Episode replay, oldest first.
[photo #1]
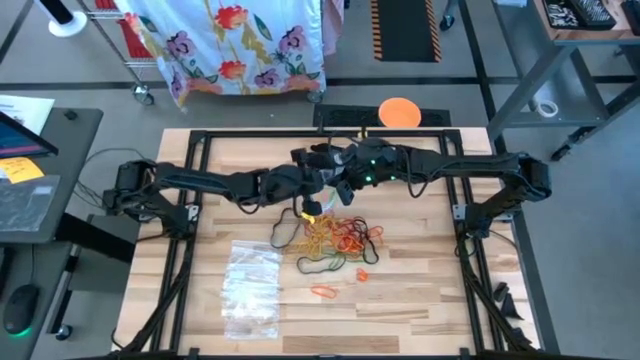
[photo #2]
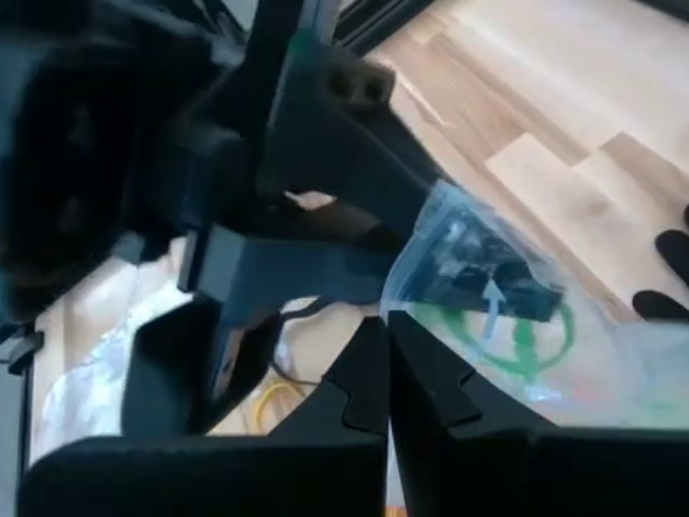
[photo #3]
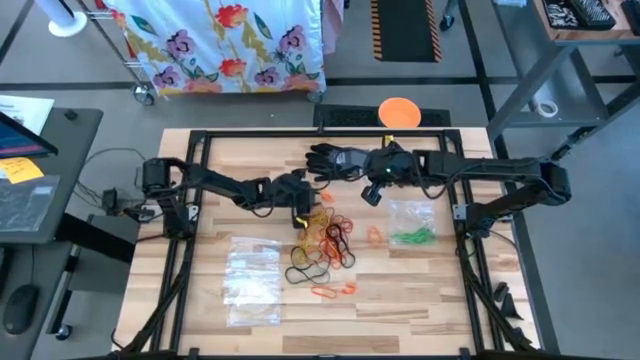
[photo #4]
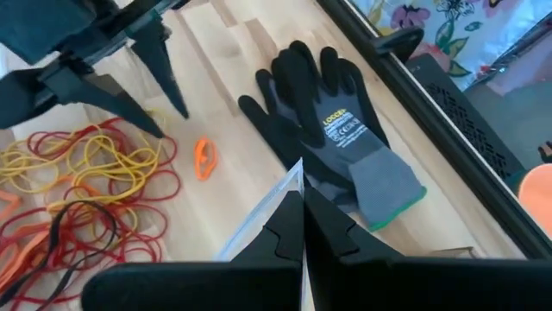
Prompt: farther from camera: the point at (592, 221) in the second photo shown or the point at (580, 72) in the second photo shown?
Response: the point at (580, 72) in the second photo shown

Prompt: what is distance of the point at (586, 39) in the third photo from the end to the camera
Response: around 39.3 cm

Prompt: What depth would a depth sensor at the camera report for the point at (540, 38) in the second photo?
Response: around 41.7 cm

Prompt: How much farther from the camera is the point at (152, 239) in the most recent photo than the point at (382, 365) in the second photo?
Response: 18.4 cm

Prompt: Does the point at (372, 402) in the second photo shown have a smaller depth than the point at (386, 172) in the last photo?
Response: yes

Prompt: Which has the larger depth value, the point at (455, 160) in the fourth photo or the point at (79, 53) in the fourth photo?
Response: the point at (455, 160) in the fourth photo

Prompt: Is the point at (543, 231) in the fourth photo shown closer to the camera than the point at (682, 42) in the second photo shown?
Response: yes

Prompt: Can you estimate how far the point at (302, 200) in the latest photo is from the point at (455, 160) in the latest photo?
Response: around 30.5 cm

